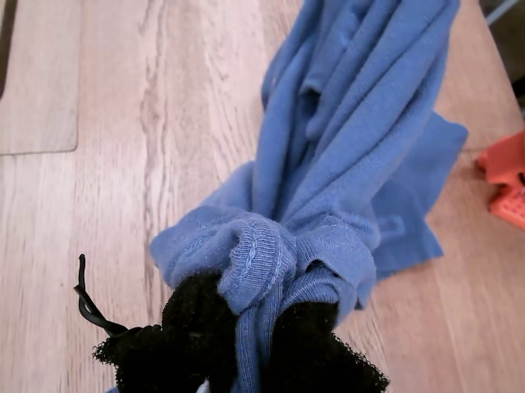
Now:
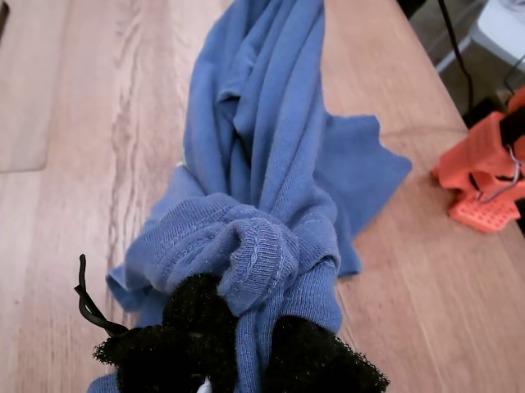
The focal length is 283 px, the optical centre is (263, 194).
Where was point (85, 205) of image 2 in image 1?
[119, 190]
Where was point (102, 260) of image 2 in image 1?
[138, 246]
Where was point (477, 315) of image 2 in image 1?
[505, 315]
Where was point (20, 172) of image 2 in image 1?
[53, 153]
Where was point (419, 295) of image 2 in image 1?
[449, 293]
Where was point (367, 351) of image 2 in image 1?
[390, 344]
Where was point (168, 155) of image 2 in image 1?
[198, 138]
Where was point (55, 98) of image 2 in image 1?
[80, 71]
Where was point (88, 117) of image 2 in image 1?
[115, 93]
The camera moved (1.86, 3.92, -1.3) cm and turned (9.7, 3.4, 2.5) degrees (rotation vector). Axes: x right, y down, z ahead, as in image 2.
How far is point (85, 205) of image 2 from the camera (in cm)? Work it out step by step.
Match in image 1: (119, 190)
Lens distortion: small
Corrected for the turn = (119, 190) rotated by (-9.7, -3.4, -2.5) degrees = (96, 246)
Parallax in y = 246 - 205 = 41 px
Pixels from centre = 246 - 194 = 52 px
Depth = (focal length · move down - pixels from centre · move ahead) / parallax = (283 · 3.92 - 52 · (-1.3)) / 41 = (1109.36 - (-67.6)) / 41 = 1176.96 / 41 = 28.7 cm
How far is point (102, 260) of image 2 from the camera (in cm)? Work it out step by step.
Match in image 1: (138, 246)
Lens distortion: small
Corrected for the turn = (138, 246) rotated by (-9.7, -3.4, -2.5) degrees = (114, 306)
Parallax in y = 306 - 260 = 46 px
Pixels from centre = 306 - 194 = 112 px
Depth = (focal length · move down - pixels from centre · move ahead) / parallax = (283 · 3.92 - 112 · (-1.3)) / 46 = (1109.36 - (-145.6)) / 46 = 1254.96 / 46 = 27.3 cm
